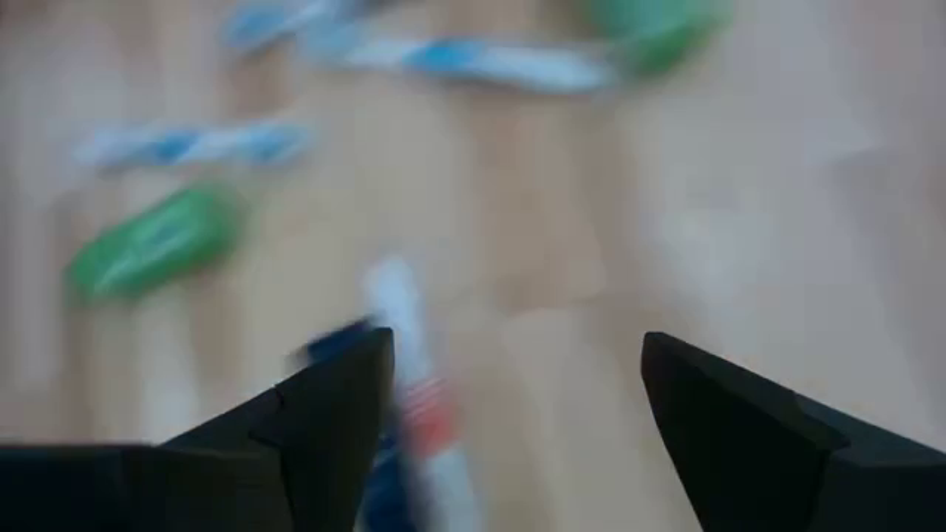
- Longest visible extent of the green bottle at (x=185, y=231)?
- 0.100 meters.
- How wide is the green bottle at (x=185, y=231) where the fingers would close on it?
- 0.035 meters.
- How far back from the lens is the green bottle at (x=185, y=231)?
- 0.242 meters.
